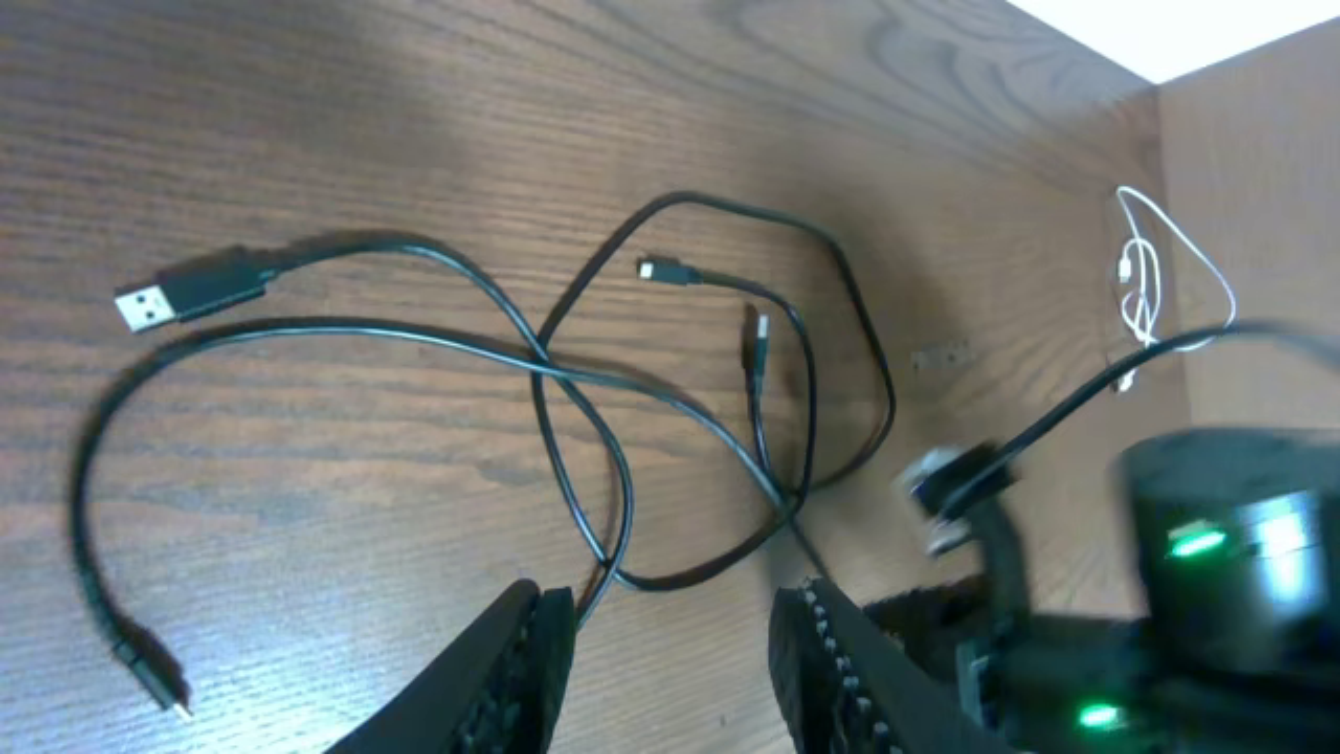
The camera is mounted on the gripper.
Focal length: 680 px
**Question:** Would a 50 mm slot accommodate the black USB plug at (x=216, y=281) widthwise? (Y/N)
**Answer:** Y

